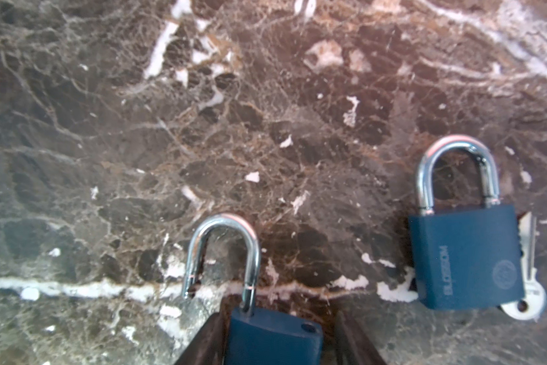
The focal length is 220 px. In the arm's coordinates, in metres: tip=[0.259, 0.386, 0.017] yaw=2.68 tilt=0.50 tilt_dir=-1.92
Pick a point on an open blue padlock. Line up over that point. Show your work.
Open blue padlock: pixel (272, 349)
Where the gripper would land: (275, 324)
Error right in the image ≈ 0.000 m
Error up in the image ≈ -0.002 m
Image right, in the arm's axes = (cos(yaw), sin(yaw)) = (cos(2.68), sin(2.68)) = (-0.895, 0.445)
Image up, in the arm's axes = (-sin(yaw), cos(yaw)) = (-0.445, -0.895)
Move = error right × image right + error up × image up = 0.000 × (-0.895, 0.445) + (-0.002) × (-0.445, -0.895) = (0.001, 0.002) m
Goal = tip + move = (0.259, 0.386) + (0.001, 0.002) = (0.260, 0.388) m
Distance to move = √(0.001² + 0.002²) = 0.002 m
Lined up before moving (within 0.02 m)? 0.002 < 0.02, so yes
